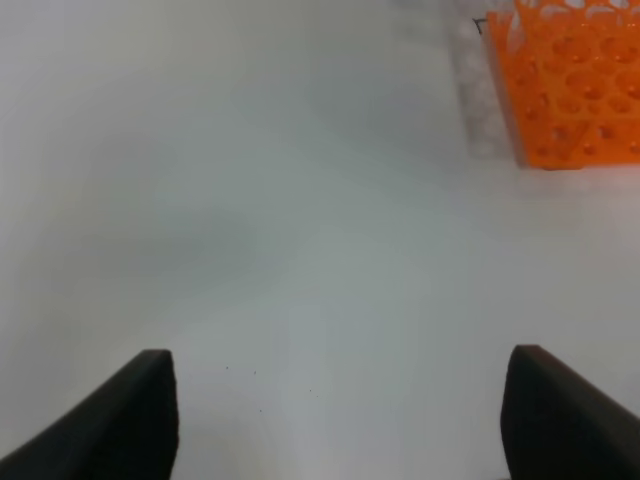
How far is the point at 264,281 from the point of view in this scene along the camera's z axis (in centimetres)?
39.2

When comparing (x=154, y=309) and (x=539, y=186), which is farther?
(x=539, y=186)

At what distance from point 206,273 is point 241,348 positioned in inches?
2.26

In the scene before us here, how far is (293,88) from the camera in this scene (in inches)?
19.03

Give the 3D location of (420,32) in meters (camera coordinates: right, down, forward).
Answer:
(0.082, -0.182, 0.526)

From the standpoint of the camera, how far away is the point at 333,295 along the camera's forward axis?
15.32 inches

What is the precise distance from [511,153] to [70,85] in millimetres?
341

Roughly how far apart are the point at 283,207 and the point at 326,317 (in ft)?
0.290

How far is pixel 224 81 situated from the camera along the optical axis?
0.483 meters

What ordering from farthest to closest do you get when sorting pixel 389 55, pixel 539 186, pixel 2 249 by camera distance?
pixel 389 55 > pixel 539 186 > pixel 2 249

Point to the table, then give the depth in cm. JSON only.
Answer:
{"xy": [250, 200], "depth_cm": 42.4}

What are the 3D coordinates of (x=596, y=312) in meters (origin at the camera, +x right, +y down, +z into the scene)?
(0.175, 0.044, 0.395)

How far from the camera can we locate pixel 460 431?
0.348 metres

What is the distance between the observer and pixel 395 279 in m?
0.398

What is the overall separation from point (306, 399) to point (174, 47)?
0.311 meters

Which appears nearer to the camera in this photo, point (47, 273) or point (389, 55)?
point (47, 273)

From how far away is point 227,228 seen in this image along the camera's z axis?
16.20 inches

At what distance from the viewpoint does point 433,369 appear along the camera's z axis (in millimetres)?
367
